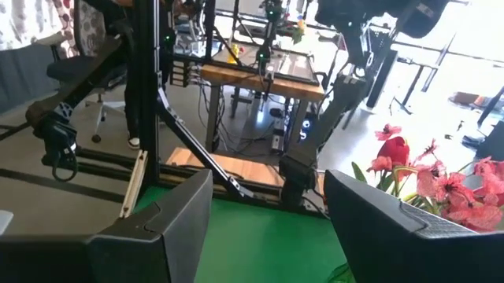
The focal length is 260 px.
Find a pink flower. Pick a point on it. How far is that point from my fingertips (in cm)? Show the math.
Where the fingertips would meet: pixel (275, 182), depth: about 10.9 cm
Pink flower: pixel (382, 163), depth: about 28.7 cm
Ahead = object depth - fingertip depth = 28.7 - 10.9 = 17.8 cm
Right of the fingertips: about 13.8 cm
Down from the fingertips: about 0.9 cm
Distance = sqrt(ahead^2 + right^2 + down^2) = sqrt(17.8^2 + 13.8^2 + 0.9^2) = 22.5 cm
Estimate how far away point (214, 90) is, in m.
1.625
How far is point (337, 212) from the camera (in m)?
0.096
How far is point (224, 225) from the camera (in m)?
0.577
